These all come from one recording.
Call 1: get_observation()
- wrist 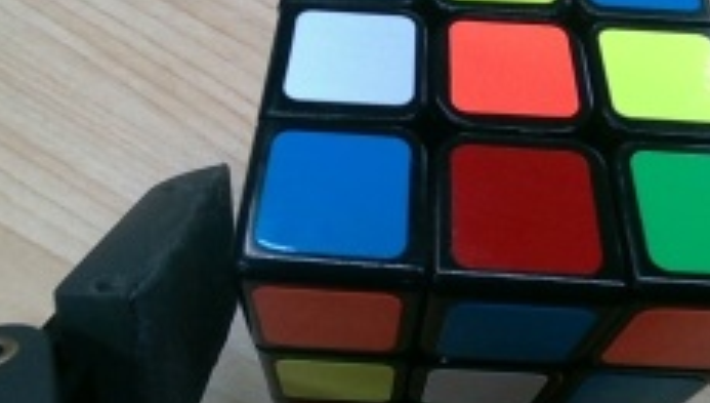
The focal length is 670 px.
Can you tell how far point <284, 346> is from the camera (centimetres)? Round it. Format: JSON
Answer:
{"result_cm": 7}
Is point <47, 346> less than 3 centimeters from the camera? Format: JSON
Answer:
{"result": false}
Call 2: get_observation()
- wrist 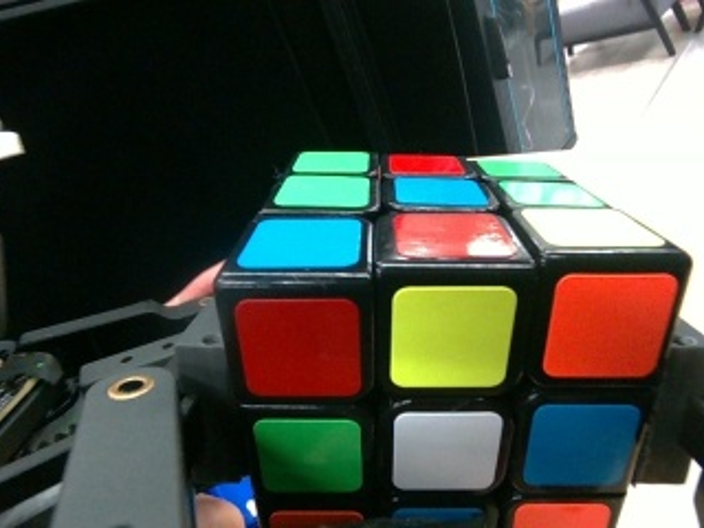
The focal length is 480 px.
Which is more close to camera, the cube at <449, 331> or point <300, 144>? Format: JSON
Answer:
{"result": "cube at <449, 331>"}
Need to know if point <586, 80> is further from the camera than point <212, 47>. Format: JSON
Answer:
{"result": true}
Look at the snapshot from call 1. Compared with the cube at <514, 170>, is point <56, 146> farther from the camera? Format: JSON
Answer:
{"result": true}
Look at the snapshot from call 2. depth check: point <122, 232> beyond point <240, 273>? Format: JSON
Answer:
{"result": true}
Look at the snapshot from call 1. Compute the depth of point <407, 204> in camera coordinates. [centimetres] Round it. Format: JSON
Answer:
{"result_cm": 6}
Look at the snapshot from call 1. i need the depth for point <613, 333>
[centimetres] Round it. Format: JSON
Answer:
{"result_cm": 6}
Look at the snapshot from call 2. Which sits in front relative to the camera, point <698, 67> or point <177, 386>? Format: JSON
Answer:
{"result": "point <177, 386>"}
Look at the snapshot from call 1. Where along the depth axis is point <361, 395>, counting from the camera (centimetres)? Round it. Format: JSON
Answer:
{"result_cm": 8}
